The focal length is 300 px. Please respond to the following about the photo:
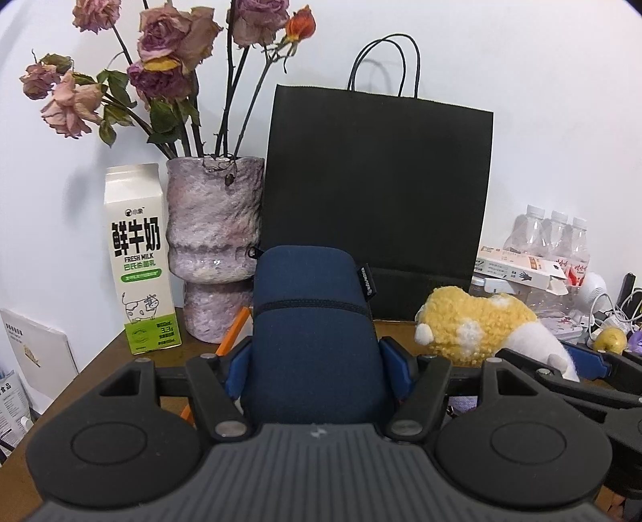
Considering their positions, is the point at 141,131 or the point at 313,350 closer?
the point at 313,350

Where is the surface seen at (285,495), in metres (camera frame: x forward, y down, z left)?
(0.040, 0.039, 0.006)

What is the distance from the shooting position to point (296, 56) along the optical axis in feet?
1.167

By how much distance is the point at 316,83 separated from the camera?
1.211 ft

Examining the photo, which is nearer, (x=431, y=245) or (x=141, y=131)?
(x=431, y=245)

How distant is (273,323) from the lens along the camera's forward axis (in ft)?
0.447

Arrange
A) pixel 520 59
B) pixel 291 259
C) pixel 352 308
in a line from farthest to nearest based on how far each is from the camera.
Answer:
1. pixel 520 59
2. pixel 291 259
3. pixel 352 308

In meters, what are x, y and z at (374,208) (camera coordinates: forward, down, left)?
(0.316, -0.064, -0.060)

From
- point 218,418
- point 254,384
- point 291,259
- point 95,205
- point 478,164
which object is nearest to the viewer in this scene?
point 218,418

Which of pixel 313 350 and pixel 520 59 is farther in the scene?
pixel 520 59

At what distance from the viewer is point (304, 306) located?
0.143 metres

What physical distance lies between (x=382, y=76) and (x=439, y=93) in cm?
8.8

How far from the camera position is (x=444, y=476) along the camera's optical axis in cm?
4.3

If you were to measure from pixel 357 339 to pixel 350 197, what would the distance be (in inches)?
8.39

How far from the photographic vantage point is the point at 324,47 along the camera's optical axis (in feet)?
1.147

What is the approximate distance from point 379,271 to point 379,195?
0.085 metres

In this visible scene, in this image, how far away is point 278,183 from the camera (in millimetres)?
315

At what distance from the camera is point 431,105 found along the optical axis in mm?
275

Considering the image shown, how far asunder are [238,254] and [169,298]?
106 millimetres

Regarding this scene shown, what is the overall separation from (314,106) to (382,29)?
8.22 inches

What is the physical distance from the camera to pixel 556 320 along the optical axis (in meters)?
0.357

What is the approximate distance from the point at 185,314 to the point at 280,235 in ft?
0.580

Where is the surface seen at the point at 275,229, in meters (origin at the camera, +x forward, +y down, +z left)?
(0.330, -0.043, 0.049)
